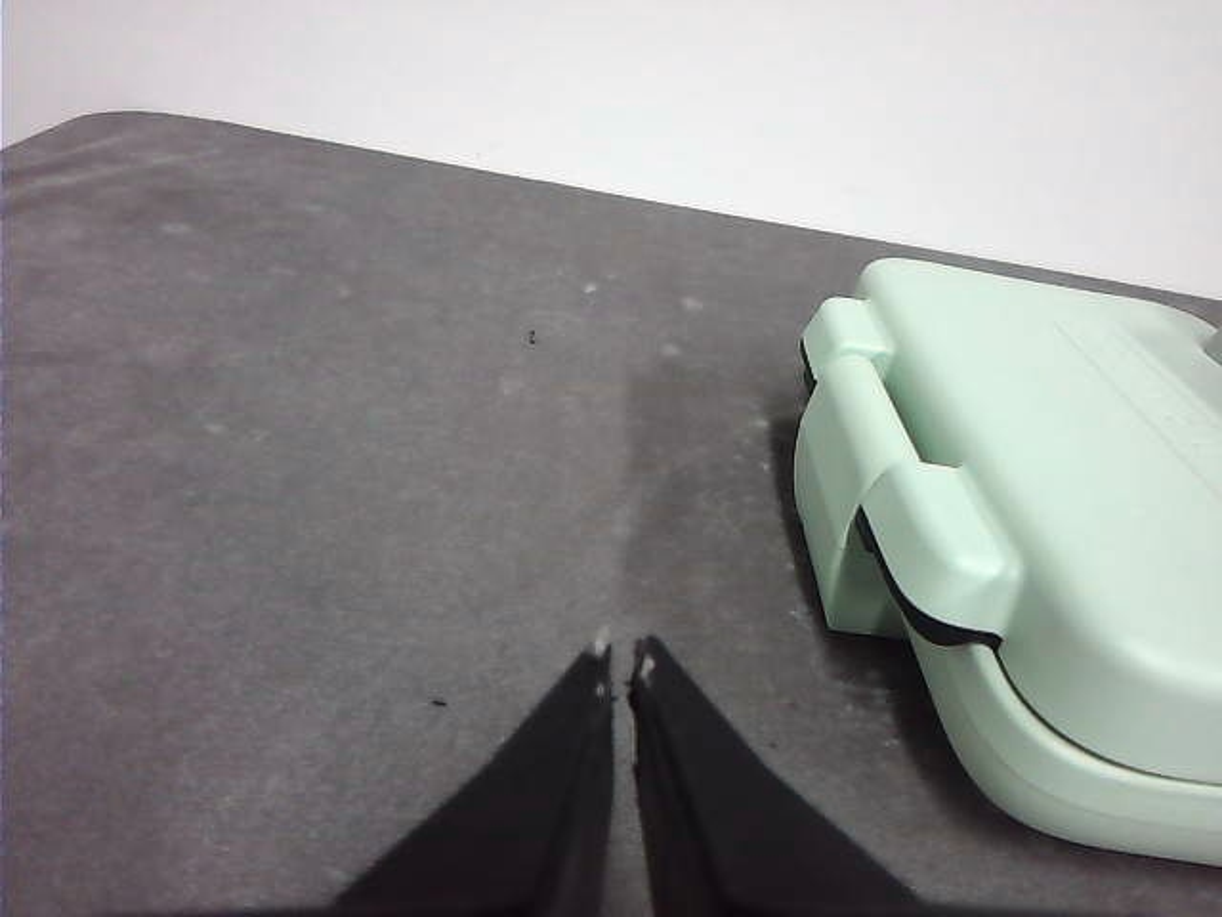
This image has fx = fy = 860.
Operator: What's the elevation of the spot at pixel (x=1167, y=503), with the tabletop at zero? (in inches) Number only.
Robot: 3.4
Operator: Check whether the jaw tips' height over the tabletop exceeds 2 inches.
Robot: Yes
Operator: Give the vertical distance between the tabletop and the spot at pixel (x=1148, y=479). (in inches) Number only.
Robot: 3.5
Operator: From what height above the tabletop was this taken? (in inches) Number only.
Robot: 8.1
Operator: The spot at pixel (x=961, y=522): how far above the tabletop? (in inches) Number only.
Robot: 3.1
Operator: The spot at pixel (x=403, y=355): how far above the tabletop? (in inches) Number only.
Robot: 0.0
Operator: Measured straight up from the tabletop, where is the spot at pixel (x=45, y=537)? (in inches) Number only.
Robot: 0.0
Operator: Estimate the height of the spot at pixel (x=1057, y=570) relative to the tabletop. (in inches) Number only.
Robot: 3.3
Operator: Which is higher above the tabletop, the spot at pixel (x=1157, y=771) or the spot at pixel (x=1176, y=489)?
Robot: spot at pixel (x=1176, y=489)
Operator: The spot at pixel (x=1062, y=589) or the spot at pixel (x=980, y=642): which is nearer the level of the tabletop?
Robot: spot at pixel (x=980, y=642)
